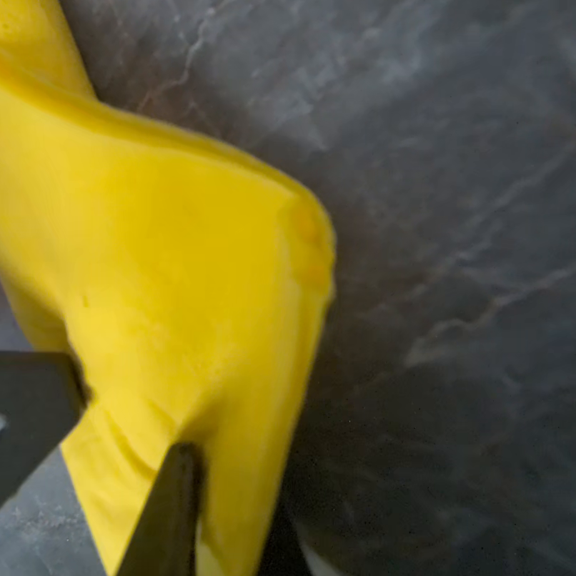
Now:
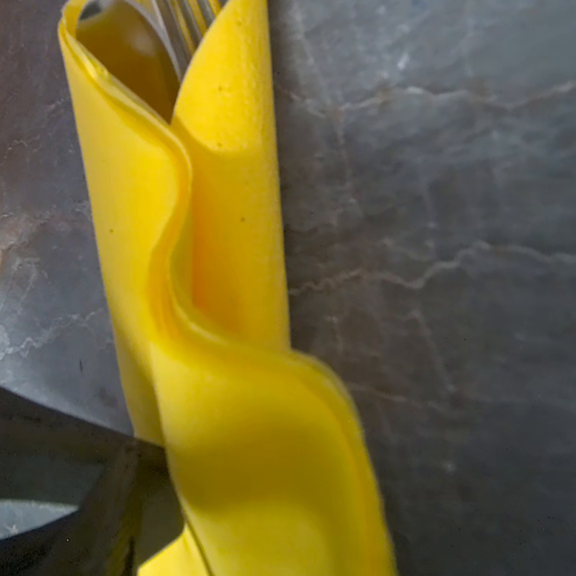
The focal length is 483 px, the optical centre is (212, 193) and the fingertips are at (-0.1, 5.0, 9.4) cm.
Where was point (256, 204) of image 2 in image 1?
[54, 65]
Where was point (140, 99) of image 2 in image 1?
out of view
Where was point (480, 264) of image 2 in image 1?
[214, 29]
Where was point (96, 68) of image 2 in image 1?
out of view
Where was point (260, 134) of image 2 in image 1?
[41, 8]
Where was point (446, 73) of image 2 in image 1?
out of view
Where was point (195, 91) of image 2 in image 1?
out of view
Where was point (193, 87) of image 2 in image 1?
out of view
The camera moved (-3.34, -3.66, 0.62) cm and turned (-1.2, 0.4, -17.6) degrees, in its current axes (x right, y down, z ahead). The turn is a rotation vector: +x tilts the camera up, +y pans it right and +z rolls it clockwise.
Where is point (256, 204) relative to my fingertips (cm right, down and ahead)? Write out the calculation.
In image 1: (54, 65)
Lens distortion: small
With the camera's turn undone = (54, 65) rotated by (1.2, -0.4, 17.6) degrees = (97, 11)
Parallax in y = 11 − 204 = -193 px
Pixels from centre = 11 − 193 = -182 px
Depth = (focal length × move down − pixels from centre × move ahead) / parallax = (483 × (-3.66) − (-182) × 0.62) / (-193) = (-1767.78 − (-112.84)) / (-193) = -1654.94 / (-193) = 8.6 cm
Right of the camera = (x − centre x) × depth / focal length = (256 − 212) × 8.6 / 483 = 0.8 cm
Down from the camera = (y − centre y) × depth / focal length = (204 − 193) × 8.6 / 483 = 0.2 cm
From the fingertips = (right, down, depth) − fingertips = (0.8, 0.2, 8.6) − (-0.1, 5.0, 9.4) = (0.9, -4.8, -0.8) cm
Would the fingertips close on that exact spot? no
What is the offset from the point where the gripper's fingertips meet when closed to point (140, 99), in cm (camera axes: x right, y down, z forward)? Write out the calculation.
In image 1: out of view, so can't triangulate
Depth by eye ≈ 10.2 cm
Right of the camera = (x − centre x) × depth / focal length = (140 − 212) × 10.2 / 483 = -1.5 cm
Down from the camera = (y − centre y) × depth / focal length = (99 − 193) × 10.2 / 483 = -2.0 cm
From the fingertips = (right, down, depth) − fingertips = (-1.5, -2.0, 10.2) − (-0.1, 5.0, 9.4) = (-1.4, -7.0, 0.8) cm
Would the fingertips close on that exact spot? no
